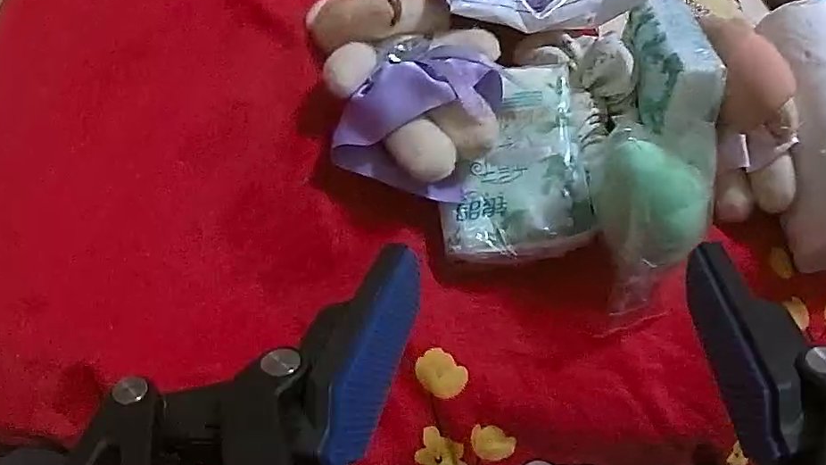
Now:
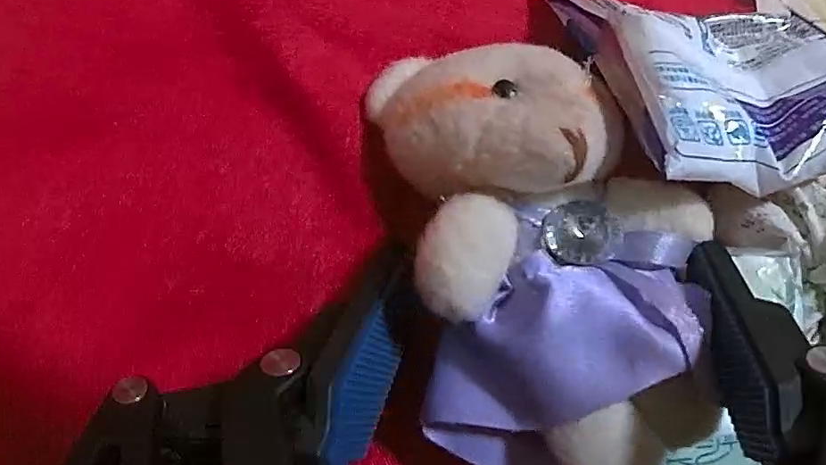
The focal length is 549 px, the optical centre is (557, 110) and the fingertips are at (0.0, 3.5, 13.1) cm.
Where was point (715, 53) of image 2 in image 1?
out of view
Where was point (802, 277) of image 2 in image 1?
[571, 80]
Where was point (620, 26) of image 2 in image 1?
out of view
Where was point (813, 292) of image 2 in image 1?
[587, 93]
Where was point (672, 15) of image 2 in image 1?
out of view
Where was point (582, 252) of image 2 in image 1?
[404, 56]
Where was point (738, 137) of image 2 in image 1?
out of view
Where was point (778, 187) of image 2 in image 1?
[542, 27]
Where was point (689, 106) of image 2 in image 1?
out of view
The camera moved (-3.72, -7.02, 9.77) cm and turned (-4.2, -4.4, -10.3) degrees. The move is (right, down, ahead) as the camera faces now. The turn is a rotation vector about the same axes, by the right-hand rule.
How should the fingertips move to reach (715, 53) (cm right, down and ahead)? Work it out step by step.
In image 1: out of view, so can't triangulate
Depth by eye ≈ 14.5 cm
Right of the camera = (x - centre x) * depth / focal length = (715 - 557) * 14.5 / 549 = 4.2 cm
Down from the camera = (y - centre y) * depth / focal length = (53 - 110) * 14.5 / 549 = -1.5 cm
From the fingertips = (right, down, depth) - fingertips = (4.2, -1.5, 14.5) - (0.0, 3.5, 13.1) = (4.2, -5.0, 1.4) cm
Between the fingers? no
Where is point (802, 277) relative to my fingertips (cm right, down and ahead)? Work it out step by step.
In image 1: (571, 80)
Lens distortion: large, but it has little effect on this depth
With the camera's turn undone = (571, 80) rotated by (4.2, 4.4, 10.3) degrees = (622, 46)
Disparity in y = 46 - 277 = -231 px
Pixels from centre = 46 - 110 = -64 px
Depth = (focal length * move down - pixels from centre * move ahead) / disparity = (549 * (-7.02) - (-64) * 9.77) / (-231) = (-3853.98 - (-625.28)) / (-231) = -3228.7 / (-231) = 14.0 cm
Right of the camera ≈ 6.9 cm
Down from the camera ≈ 4.7 cm
From the fingertips = (right, down, depth) - fingertips = (6.9, 4.7, 14.0) - (0.0, 3.5, 13.1) = (6.9, 1.2, 0.9) cm
Between the fingers? no
